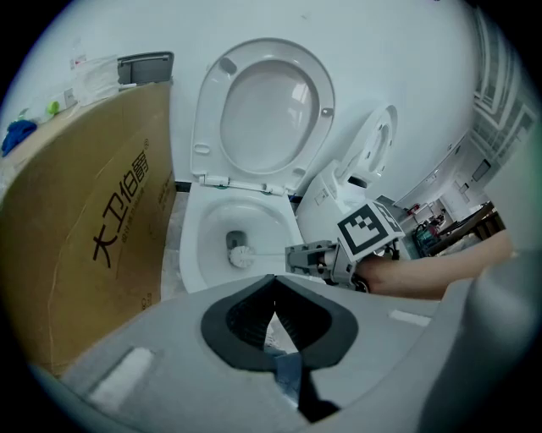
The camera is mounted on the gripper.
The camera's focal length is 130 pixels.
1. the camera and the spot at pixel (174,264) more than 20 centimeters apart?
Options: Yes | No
Yes
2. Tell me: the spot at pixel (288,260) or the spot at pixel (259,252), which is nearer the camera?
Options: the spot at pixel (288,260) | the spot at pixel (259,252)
the spot at pixel (288,260)
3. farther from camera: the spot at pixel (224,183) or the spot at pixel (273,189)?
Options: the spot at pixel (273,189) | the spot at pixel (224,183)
the spot at pixel (273,189)
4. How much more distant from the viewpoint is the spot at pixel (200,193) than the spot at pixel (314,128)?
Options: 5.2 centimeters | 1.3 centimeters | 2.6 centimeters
5.2 centimeters
